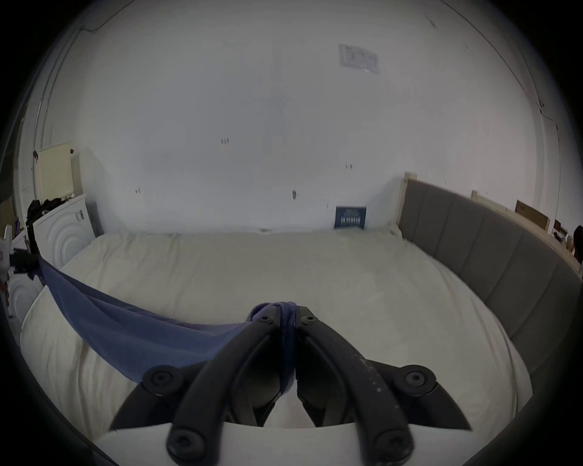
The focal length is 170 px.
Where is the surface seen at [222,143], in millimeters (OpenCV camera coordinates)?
(-340, -441, 724)

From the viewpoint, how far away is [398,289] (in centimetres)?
43.7

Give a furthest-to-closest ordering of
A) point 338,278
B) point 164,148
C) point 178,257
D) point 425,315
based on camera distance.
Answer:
point 164,148, point 178,257, point 338,278, point 425,315

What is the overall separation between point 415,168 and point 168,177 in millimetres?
1403

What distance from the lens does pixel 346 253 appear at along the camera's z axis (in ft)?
2.13

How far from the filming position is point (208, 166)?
0.76 metres

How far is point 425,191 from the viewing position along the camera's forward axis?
0.60 meters

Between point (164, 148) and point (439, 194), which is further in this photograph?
point (164, 148)

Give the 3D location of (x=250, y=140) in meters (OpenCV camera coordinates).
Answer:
(-0.194, -0.441, 0.731)

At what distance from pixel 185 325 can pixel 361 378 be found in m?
0.43

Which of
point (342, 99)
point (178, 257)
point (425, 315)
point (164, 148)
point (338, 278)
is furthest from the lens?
point (164, 148)

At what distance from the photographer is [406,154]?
76.0cm

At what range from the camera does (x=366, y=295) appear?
434mm

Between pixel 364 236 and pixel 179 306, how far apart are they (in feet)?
2.63

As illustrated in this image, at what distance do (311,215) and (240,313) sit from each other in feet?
2.07

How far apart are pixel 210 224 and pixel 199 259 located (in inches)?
13.03

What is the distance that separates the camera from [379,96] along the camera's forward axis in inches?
24.92

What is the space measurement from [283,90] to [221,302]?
90.0 cm

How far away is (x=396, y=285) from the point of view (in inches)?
17.90

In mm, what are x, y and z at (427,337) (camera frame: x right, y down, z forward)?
(321, 246, 272)

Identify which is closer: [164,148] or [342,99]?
[342,99]

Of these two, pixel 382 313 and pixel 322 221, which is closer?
pixel 382 313

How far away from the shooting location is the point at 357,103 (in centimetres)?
65.8
